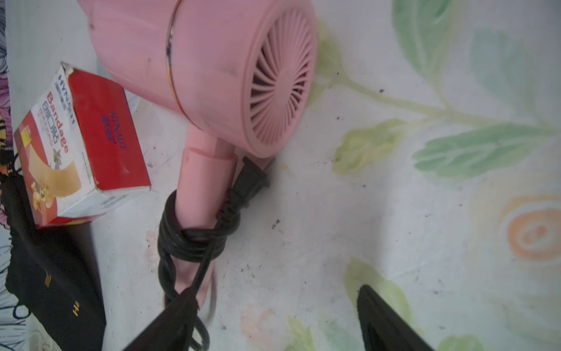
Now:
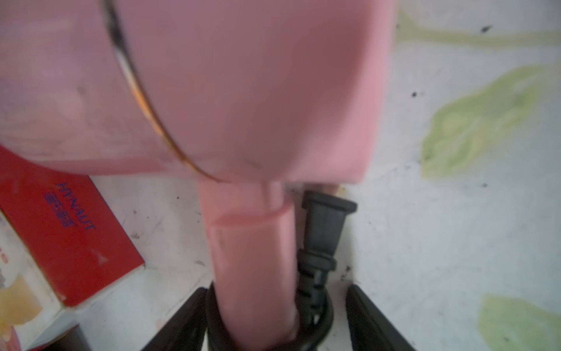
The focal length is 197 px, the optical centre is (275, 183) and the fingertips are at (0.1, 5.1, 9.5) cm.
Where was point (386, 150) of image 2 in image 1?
[315, 148]
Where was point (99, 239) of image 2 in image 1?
[126, 157]
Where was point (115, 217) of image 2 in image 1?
[140, 147]
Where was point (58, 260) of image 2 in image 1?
[100, 160]
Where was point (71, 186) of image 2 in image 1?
[119, 116]
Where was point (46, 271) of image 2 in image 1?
[92, 162]
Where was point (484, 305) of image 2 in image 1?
[350, 265]
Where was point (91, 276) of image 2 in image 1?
[116, 178]
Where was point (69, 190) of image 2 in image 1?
[117, 118]
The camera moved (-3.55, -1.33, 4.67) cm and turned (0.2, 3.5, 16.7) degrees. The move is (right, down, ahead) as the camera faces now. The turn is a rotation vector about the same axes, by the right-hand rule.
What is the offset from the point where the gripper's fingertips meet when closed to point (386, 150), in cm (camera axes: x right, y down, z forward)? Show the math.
Match in image 1: (315, 148)
Lens distortion: small
Without the rotation = (315, 148) rotated by (-0.2, -3.5, -16.7) degrees = (291, 141)
Disparity in x = 291 - 386 = -95 px
Pixels from centre = 291 - 275 = 16 px
Depth = (focal length · move right - pixels from centre · move ahead) / disparity = (197 · (-3.55) - 16 · 4.67) / (-95) = (-699.35 - 74.72) / (-95) = -774.07 / (-95) = 8.1 cm
Right of the camera = (x - centre x) · depth / focal length = (386 - 275) · 8.1 / 197 = 4.6 cm
Down from the camera = (y - centre y) · depth / focal length = (150 - 183) · 8.1 / 197 = -1.4 cm
From the fingertips = (right, down, depth) - fingertips = (4.6, -1.4, 8.1) - (0.1, 5.1, 9.5) = (4.5, -6.5, -1.4) cm
Between the fingers? no
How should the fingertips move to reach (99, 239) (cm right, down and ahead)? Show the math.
Match in image 1: (126, 157)
Lens distortion: small, but non-square pixels can throw off triangulation
Estimated depth ≈ 12.3 cm
Right of the camera ≈ -11.0 cm
Down from the camera ≈ 3.3 cm
From the fingertips = (right, down, depth) - fingertips = (-11.0, 3.3, 12.3) - (0.1, 5.1, 9.5) = (-11.1, -1.8, 2.8) cm
Between the fingers? no
